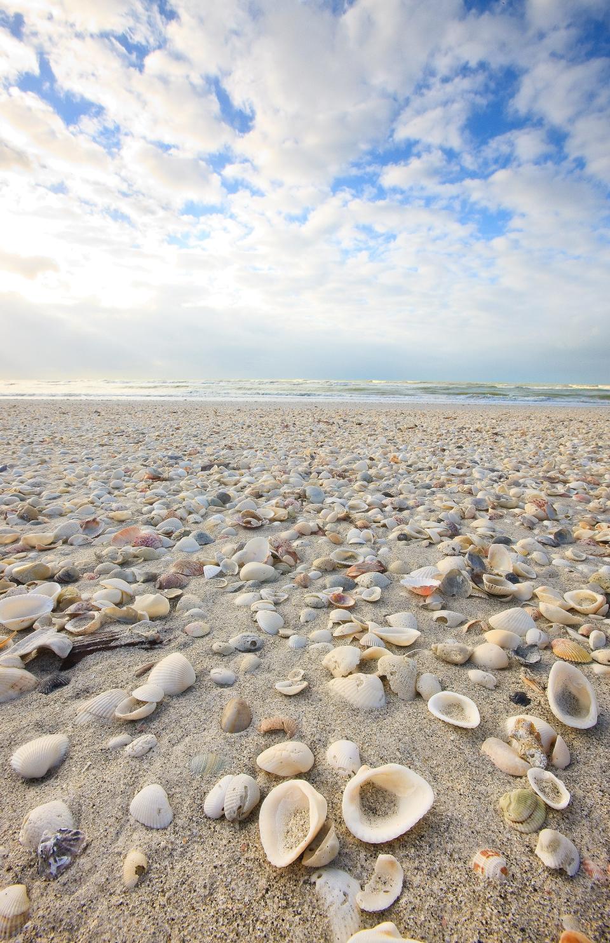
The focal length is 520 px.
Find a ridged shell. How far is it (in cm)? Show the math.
Pixel: (40, 755)
Edges: (14, 769), (69, 740)
Size in pixels = √((69 - 14)² + (769 - 740)²) = 62 px
Real size ≈ 4.0 cm
Distance = focal length × real size / size in pixels = 520 × 4.0 / 62 = 33.5 cm
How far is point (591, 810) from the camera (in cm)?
29.9
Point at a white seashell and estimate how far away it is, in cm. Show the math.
Pixel: (398, 800)
Edges: (343, 820), (428, 785)
Size in pixels = √((428 - 343)² + (820 - 785)²) = 92 px
Real size ≈ 5.3 cm
Distance = focal length × real size / size in pixels = 520 × 5.3 / 92 = 30.0 cm
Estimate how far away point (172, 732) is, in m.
0.360
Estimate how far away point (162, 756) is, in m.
0.339
